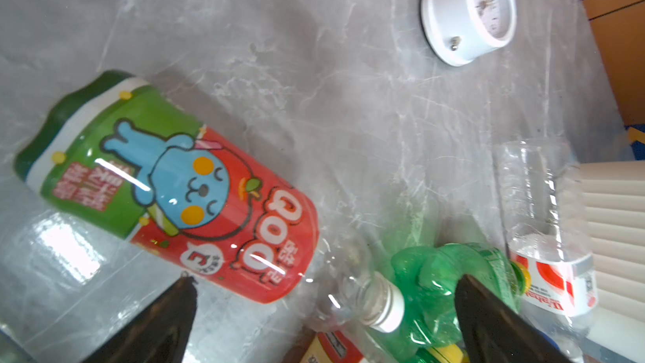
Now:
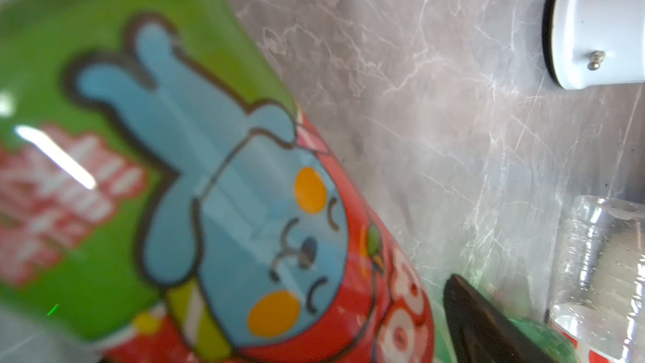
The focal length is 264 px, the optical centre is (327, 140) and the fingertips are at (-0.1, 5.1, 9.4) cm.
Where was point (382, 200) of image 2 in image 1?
[317, 171]
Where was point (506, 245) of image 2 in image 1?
[440, 192]
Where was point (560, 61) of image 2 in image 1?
[439, 49]
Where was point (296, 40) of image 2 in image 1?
[235, 85]
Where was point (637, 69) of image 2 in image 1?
[483, 42]
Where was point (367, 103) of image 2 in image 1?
[291, 110]
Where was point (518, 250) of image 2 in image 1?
[455, 194]
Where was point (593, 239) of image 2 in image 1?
[528, 176]
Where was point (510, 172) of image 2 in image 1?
[426, 136]
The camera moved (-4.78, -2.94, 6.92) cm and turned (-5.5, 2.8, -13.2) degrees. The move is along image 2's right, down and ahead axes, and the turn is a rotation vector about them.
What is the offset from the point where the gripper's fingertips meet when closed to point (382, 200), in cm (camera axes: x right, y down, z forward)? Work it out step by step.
Same point in image 1: (317, 171)
Lens distortion: small
Without the rotation = (317, 171) rotated by (5.5, -2.8, 13.2) degrees = (300, 141)
Disparity in x = 300 − 382 = -82 px
Pixels from centre = 300 − 327 = -27 px
Depth = (focal length × move right − pixels from centre × move ahead) ÷ disparity = (264 × (-4.78) − (-27) × 6.92) ÷ (-82) = (-1261.92 − (-186.84)) ÷ (-82) = -1075.08 ÷ (-82) = 13.1 cm
Right of the camera ≈ 2.7 cm
Down from the camera ≈ 2.8 cm
From the fingertips = (right, down, depth) − fingertips = (2.7, 2.8, 13.1) − (-0.1, 5.1, 9.4) = (2.8, -2.3, 3.7) cm
If I closed now, would that point be between the fingertips? no
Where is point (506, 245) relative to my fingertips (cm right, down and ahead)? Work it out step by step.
Same point in image 1: (440, 192)
Lens distortion: small
Without the rotation = (440, 192) rotated by (5.5, -2.8, 13.2) degrees = (412, 188)
Disparity in x = 412 − 506 = -94 px
Pixels from centre = 412 − 327 = 85 px
Depth = (focal length × move right − pixels from centre × move ahead) ÷ disparity = (264 × (-4.78) − 85 × 6.92) ÷ (-94) = (-1261.92 − 588.2) ÷ (-94) = -1850.12 ÷ (-94) = 19.7 cm
Right of the camera ≈ 13.4 cm
Down from the camera ≈ 7.3 cm
From the fingertips = (right, down, depth) − fingertips = (13.4, 7.3, 19.7) − (-0.1, 5.1, 9.4) = (13.5, 2.2, 10.3) cm
If I closed now, would that point be between the fingertips? no
